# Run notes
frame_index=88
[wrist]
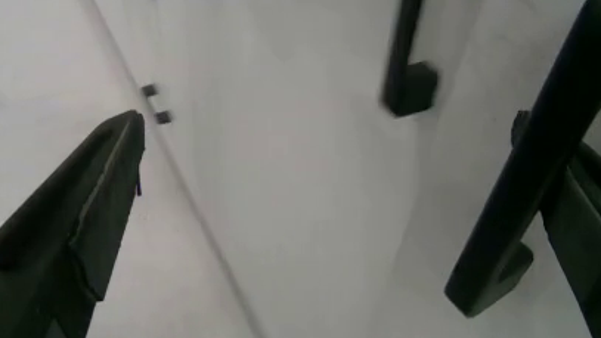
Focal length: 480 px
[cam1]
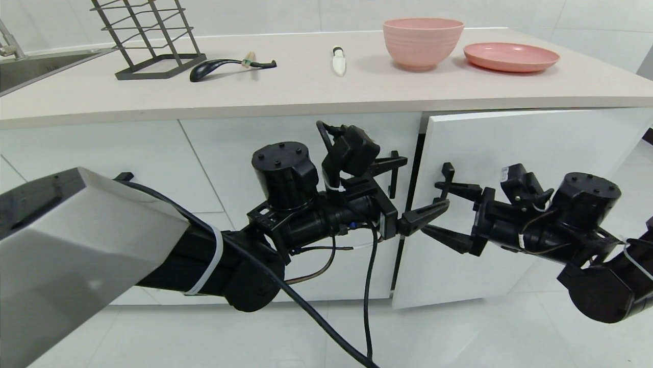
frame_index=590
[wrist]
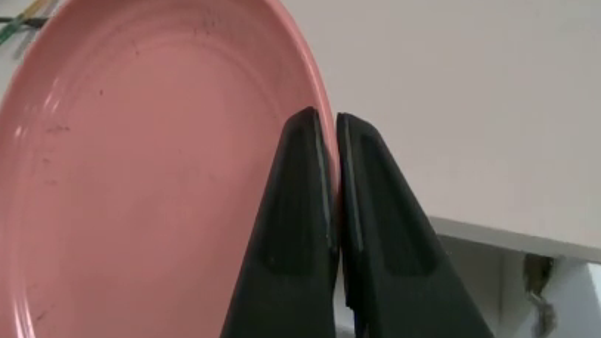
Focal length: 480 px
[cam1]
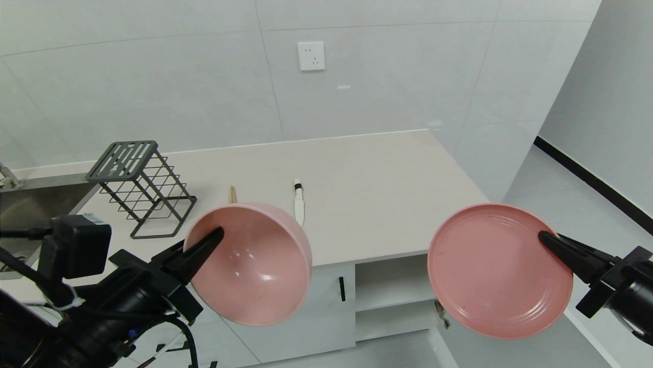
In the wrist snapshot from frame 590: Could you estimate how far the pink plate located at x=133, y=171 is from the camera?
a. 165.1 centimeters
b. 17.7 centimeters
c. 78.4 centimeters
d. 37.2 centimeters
b
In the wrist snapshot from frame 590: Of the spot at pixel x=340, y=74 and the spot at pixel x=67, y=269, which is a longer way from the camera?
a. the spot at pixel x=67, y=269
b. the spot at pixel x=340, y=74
b
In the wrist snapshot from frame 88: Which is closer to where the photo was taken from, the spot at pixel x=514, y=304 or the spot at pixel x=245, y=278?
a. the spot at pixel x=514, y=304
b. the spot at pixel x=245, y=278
a
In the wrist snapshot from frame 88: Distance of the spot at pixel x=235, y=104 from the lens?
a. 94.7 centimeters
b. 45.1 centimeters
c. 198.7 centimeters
b
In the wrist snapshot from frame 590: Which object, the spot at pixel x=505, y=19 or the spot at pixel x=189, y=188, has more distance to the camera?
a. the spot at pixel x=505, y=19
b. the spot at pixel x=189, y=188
a
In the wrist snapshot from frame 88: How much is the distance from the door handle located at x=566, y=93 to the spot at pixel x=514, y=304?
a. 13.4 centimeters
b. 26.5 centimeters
a
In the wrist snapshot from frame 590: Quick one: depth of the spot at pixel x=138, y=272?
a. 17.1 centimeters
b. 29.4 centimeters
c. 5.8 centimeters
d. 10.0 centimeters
a
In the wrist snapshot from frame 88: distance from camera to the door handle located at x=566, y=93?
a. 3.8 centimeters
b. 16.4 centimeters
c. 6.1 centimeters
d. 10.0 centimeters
d
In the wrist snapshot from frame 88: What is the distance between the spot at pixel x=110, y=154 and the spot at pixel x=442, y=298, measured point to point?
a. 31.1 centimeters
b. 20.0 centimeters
b
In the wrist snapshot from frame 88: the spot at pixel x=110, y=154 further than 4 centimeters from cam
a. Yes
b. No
a
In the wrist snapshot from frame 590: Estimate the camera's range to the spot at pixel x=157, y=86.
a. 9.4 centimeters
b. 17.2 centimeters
b
